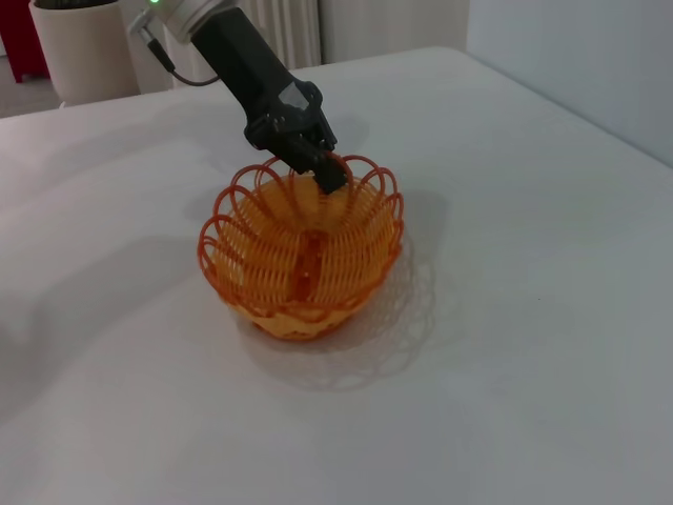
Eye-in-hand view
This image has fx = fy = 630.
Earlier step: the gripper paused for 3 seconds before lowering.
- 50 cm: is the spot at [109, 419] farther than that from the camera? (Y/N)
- N
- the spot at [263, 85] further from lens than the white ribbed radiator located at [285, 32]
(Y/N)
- N
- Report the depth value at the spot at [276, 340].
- 37.9 cm
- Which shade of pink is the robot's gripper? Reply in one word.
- Black
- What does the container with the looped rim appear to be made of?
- Woven wicker or plastic strands
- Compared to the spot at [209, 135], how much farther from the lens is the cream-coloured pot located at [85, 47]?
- 106.4 cm
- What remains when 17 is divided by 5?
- The remainder is 2.
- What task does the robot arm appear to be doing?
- Gripping or moving a basket
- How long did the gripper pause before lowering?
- It paused for 3 seconds.
